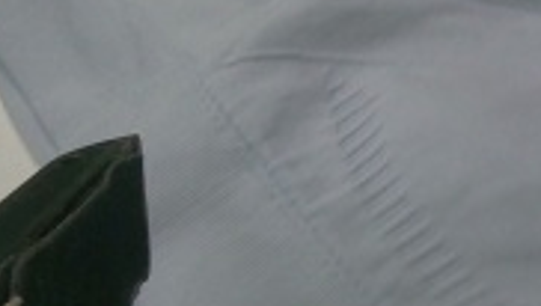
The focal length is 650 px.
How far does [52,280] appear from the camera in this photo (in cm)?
7.2

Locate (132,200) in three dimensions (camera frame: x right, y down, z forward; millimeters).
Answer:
(-18, 6, 89)

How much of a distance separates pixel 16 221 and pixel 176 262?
12.8 centimetres

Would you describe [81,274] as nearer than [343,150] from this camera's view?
Yes

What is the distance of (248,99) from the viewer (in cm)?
21.6

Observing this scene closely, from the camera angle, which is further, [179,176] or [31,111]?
[31,111]

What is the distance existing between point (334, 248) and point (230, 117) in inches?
2.18

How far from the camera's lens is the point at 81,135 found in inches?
10.04

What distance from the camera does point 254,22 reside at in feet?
0.76

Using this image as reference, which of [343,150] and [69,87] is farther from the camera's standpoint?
[69,87]

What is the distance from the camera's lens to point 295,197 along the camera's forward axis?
0.661ft

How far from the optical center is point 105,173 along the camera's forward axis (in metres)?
0.09

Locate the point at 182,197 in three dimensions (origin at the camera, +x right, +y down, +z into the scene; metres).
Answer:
(-0.026, 0.014, 0.207)

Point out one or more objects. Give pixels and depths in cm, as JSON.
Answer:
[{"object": "fabric", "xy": [420, 212], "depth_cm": 19.6}]

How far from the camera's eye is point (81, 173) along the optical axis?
0.08 metres

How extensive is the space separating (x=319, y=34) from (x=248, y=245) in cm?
8.1

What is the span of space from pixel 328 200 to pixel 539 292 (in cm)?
6.8

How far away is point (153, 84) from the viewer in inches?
9.44
